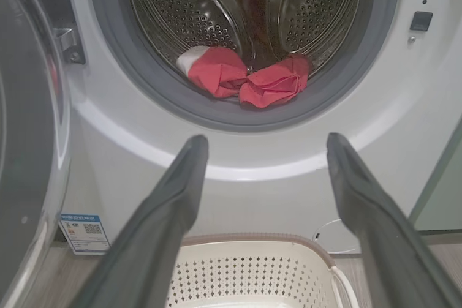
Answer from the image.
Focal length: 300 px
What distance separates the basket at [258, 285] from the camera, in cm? I'd say 54.2 centimeters.
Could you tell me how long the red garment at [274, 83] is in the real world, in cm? About 11.8 centimeters, I think.
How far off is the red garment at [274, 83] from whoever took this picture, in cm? I'd estimate 46.6 centimeters.
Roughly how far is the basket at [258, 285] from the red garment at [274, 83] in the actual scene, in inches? About 14.4 inches apart.
